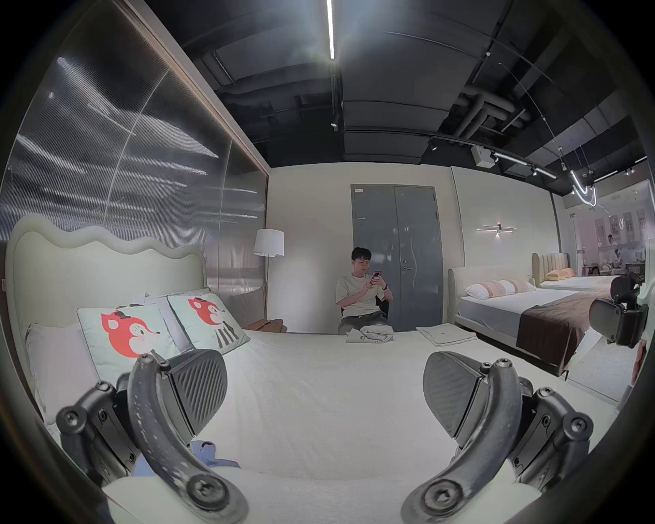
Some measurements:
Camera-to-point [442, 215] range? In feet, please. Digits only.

9.2

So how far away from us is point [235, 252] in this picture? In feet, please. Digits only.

6.8

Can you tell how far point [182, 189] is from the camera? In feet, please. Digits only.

3.9

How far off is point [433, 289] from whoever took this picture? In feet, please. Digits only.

9.1

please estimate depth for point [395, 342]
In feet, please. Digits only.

3.4

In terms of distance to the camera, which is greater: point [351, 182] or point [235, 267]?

point [351, 182]

